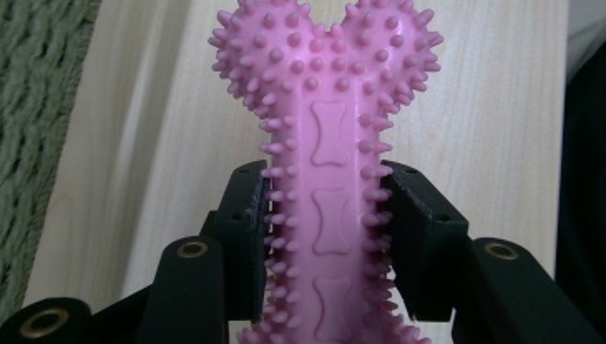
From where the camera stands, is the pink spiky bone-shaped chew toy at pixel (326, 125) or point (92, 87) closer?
The pink spiky bone-shaped chew toy at pixel (326, 125)
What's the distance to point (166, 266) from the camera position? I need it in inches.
2.5 in
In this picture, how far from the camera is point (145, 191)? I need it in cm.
16.6 cm
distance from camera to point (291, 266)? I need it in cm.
7.2 cm
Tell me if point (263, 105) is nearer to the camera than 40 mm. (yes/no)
No
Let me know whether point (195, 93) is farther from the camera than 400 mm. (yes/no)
No
